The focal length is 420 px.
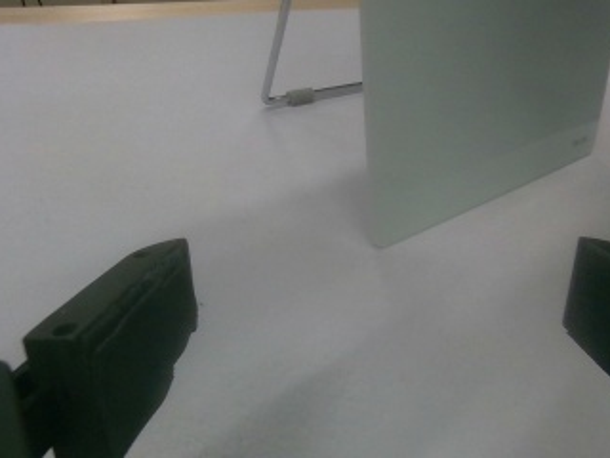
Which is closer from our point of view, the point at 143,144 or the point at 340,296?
the point at 340,296

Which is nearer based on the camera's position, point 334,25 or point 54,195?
point 54,195

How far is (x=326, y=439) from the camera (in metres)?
0.139

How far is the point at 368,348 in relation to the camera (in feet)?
0.544

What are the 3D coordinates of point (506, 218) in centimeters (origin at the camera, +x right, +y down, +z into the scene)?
(11.7, -0.6, 23.1)

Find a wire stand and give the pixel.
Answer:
[298, 92]

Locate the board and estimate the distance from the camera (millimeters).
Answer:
[479, 105], 208 millimeters

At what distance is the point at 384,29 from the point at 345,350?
0.425 feet

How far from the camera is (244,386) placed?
15.2 cm

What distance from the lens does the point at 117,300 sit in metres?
0.069

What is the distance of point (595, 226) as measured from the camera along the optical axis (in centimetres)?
23.3

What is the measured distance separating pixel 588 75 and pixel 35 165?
13.17 inches

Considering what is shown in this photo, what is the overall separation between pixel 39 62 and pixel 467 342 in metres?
0.340

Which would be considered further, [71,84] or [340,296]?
[71,84]

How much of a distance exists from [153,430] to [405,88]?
163mm

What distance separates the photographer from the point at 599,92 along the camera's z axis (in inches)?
10.61

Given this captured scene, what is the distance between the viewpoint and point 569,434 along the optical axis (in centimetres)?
14.4

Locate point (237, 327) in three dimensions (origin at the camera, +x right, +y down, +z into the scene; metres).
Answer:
(-0.027, 0.039, 0.169)

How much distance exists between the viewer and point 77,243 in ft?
0.638
